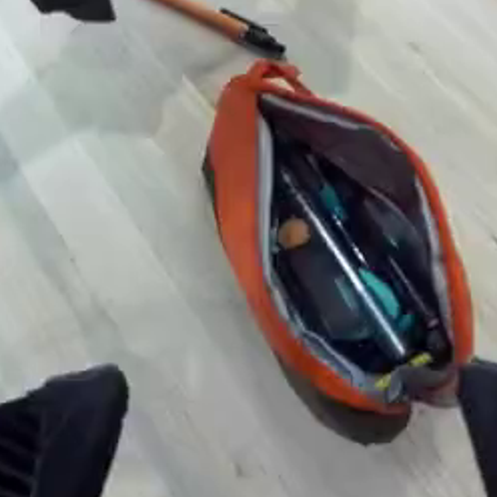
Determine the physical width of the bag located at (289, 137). About 10.9cm
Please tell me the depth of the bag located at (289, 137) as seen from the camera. About 44.2cm
